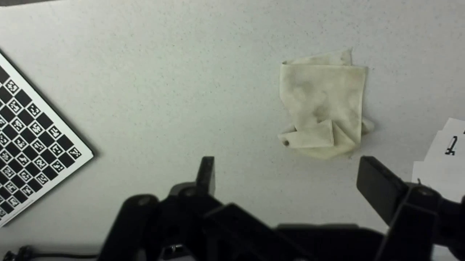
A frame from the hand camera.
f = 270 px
Does the width of the towel exceed 4 inches? (Y/N) -> Y
How far off is the towel from whoever took this picture? A rough figure will do. Tell me briefly. -> 19 inches from the camera.
